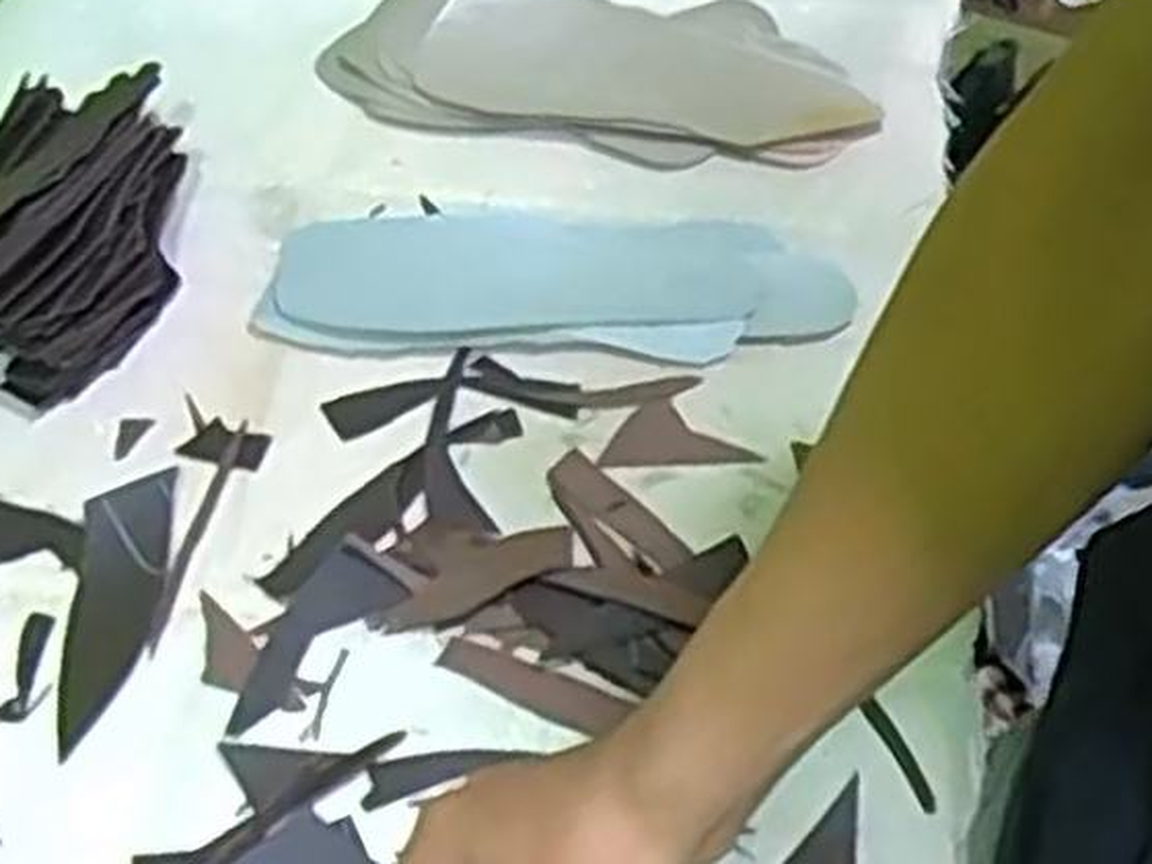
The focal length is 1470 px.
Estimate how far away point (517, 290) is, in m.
0.761
